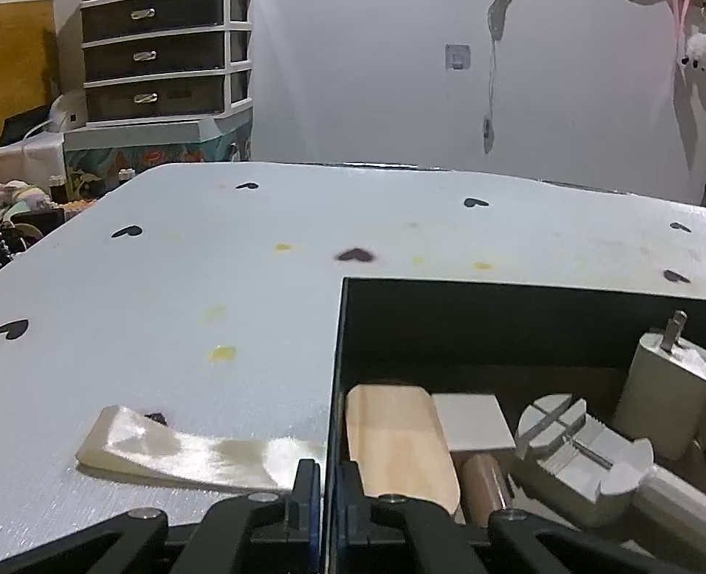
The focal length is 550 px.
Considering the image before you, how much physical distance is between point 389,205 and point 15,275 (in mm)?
358

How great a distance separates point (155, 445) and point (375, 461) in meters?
0.098

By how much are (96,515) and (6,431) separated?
8.4cm

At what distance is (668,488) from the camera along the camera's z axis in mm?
181

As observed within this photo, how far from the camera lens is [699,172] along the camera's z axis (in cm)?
112.2

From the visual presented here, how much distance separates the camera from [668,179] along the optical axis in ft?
3.754

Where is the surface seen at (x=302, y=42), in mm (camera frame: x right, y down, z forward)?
(-109, -560, 1151)

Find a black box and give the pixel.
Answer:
(335, 398)

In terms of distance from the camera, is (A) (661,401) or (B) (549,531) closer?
(B) (549,531)

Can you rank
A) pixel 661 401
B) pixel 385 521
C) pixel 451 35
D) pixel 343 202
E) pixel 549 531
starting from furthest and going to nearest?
pixel 451 35 > pixel 343 202 > pixel 661 401 > pixel 385 521 > pixel 549 531

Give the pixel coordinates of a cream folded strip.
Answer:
(186, 453)

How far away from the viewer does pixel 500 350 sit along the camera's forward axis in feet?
0.834

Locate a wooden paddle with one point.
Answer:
(401,446)

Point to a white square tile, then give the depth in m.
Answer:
(471, 424), 0.222 m

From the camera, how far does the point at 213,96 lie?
1.013 m

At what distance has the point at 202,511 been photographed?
0.195 m

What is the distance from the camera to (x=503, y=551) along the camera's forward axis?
0.263 feet

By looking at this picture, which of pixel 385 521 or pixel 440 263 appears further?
pixel 440 263

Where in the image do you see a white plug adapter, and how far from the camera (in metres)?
(668, 391), 0.219 metres

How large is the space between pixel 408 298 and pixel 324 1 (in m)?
1.078

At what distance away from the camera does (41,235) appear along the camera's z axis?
2.858 ft

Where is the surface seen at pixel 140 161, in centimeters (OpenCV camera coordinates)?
(-41.2, -25.4, 99.9)
